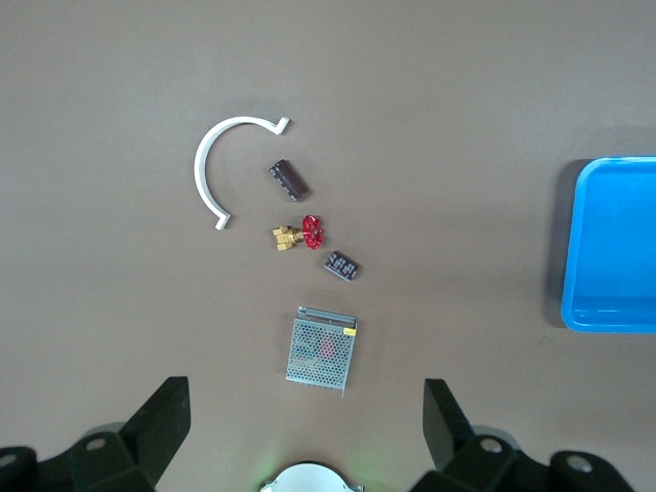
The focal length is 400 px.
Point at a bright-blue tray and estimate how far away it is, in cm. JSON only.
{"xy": [609, 292], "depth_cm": 62.1}
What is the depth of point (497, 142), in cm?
58.5
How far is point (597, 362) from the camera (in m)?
0.649
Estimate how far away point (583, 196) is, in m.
0.559
